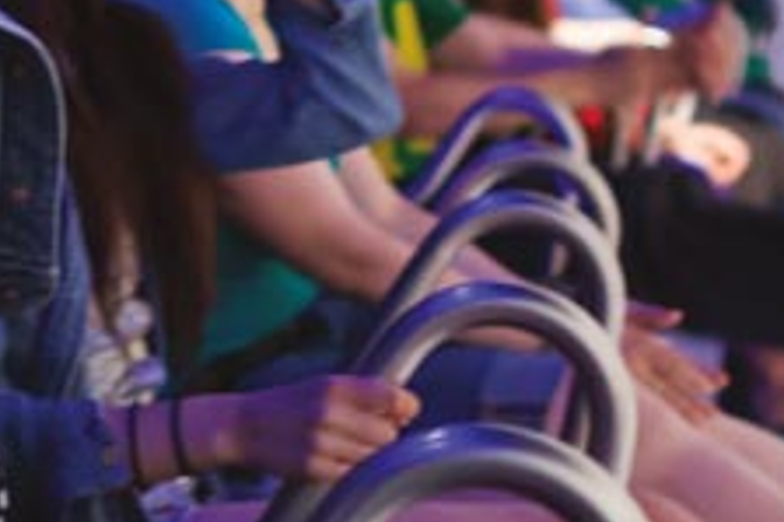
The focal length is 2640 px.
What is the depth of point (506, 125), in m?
3.318
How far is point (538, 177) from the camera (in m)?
2.730
